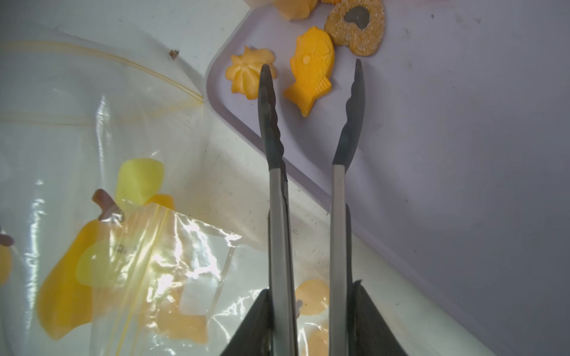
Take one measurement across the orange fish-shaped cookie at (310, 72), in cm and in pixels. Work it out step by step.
Physical span ≈ 3.3 cm
Edges: (291, 68), (330, 76)
Span in pixels = √((330 − 291)² + (76 − 68)²) = 40 px
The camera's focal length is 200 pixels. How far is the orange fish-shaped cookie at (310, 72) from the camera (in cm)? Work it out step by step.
Distance from the camera = focal length × physical span ÷ span in pixels = 200 × 3.3 ÷ 40 = 16.5 cm
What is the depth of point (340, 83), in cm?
17.0
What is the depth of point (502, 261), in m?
0.14
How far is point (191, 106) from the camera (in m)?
0.18
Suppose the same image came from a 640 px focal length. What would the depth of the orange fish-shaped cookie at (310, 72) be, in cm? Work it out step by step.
Distance from the camera = focal length × physical span ÷ span in pixels = 640 × 3.3 ÷ 40 = 52.8 cm
